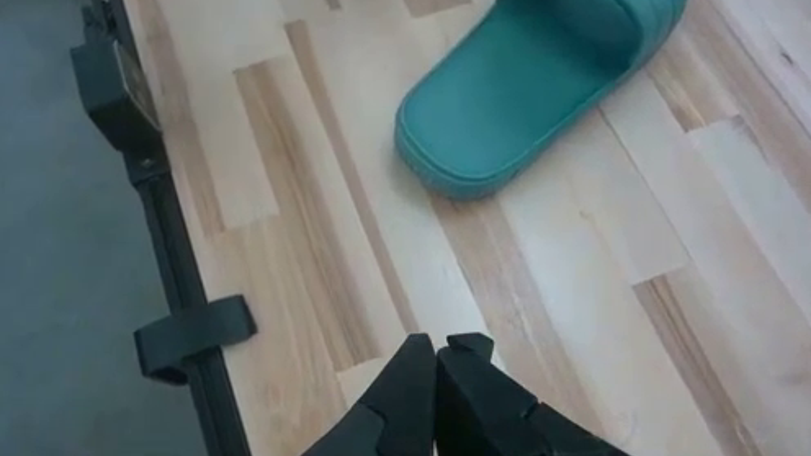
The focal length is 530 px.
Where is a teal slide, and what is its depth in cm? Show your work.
Position in the image: (578, 23)
Opposite edges: (494, 5), (586, 110)
Size in the image = sqrt((586 - 494)^2 + (110 - 5)^2) = 140 px
Physical size ≈ 9.2 cm
Distance from the camera = focal length * physical size / size in the image = 530 * 9.2 / 140 = 34.8 cm
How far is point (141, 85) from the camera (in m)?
0.33
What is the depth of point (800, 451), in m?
0.28
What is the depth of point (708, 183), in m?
0.34
